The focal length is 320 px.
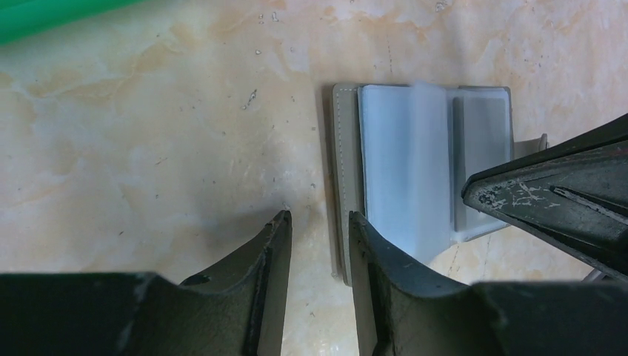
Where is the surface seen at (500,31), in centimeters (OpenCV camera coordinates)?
(13.2, -10.7, 23.1)

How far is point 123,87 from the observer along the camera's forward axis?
0.389ft

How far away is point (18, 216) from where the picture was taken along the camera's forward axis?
0.106 metres

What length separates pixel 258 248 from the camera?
0.322 ft

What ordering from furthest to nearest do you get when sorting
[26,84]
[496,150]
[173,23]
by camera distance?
[496,150]
[173,23]
[26,84]

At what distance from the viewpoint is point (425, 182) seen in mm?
189

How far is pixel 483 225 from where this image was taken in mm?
218

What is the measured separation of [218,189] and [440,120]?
0.444 ft

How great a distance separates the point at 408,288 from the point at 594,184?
12.1 centimetres

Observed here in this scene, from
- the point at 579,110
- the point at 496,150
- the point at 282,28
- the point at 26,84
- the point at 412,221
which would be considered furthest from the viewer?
the point at 579,110

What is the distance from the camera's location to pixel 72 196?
0.369 ft

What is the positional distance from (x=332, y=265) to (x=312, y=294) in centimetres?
1.8

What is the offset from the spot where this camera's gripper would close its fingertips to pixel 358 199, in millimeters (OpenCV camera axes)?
(21, -8, 18)

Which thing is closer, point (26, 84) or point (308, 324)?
point (26, 84)

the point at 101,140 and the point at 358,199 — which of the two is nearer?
the point at 101,140

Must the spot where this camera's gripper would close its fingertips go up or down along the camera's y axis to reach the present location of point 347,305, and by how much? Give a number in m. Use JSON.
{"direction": "down", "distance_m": 0.051}

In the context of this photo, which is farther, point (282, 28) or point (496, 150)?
point (496, 150)

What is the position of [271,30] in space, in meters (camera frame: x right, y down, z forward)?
(-0.022, -0.068, 0.146)

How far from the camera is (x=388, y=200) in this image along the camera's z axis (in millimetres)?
174

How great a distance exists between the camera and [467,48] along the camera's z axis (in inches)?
8.42

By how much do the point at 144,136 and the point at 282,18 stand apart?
0.081 metres

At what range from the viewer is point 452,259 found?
0.217 meters

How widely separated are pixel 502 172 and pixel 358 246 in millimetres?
86

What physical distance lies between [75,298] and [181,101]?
0.111 metres

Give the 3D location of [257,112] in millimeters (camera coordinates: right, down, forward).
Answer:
(-28, -30, 145)

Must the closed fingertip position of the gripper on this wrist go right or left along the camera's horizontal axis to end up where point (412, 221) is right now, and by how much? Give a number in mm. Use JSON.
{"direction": "right", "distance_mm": 54}

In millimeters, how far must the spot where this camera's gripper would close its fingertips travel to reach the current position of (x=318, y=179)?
23
